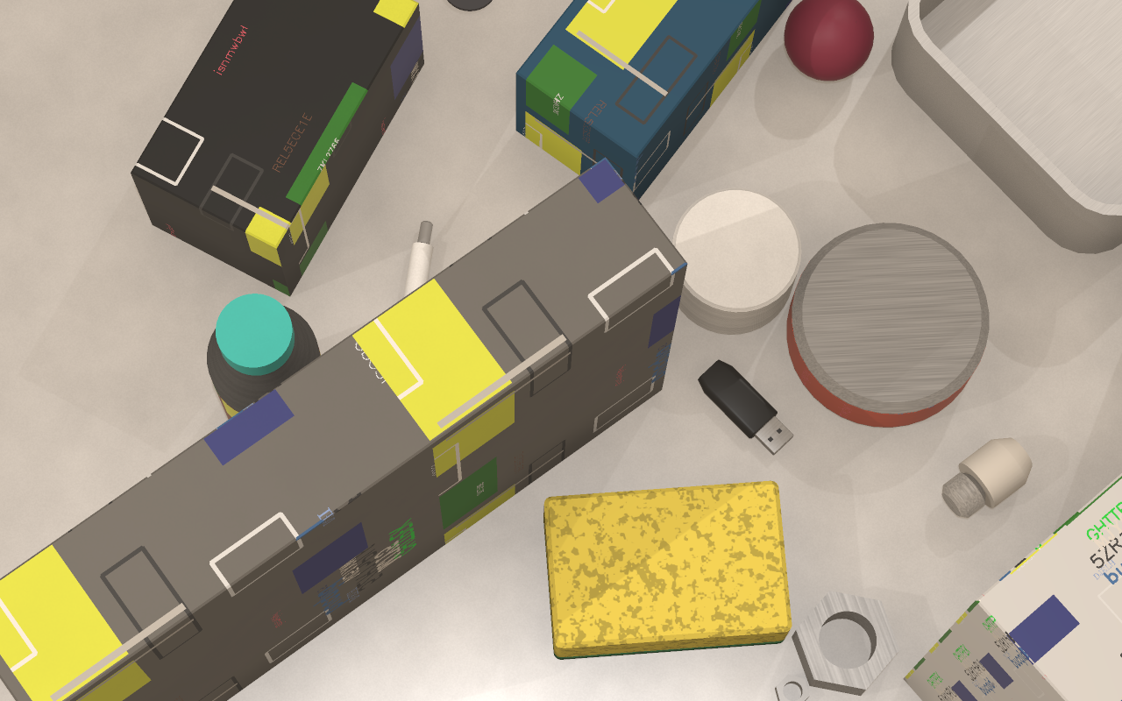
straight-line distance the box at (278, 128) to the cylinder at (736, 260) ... 0.20 m.
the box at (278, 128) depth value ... 1.22 m.
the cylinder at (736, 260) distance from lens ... 1.25 m.
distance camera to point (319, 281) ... 1.29 m.
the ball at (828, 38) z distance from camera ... 1.28 m.
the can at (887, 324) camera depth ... 1.25 m.
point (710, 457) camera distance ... 1.27 m.
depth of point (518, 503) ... 1.26 m.
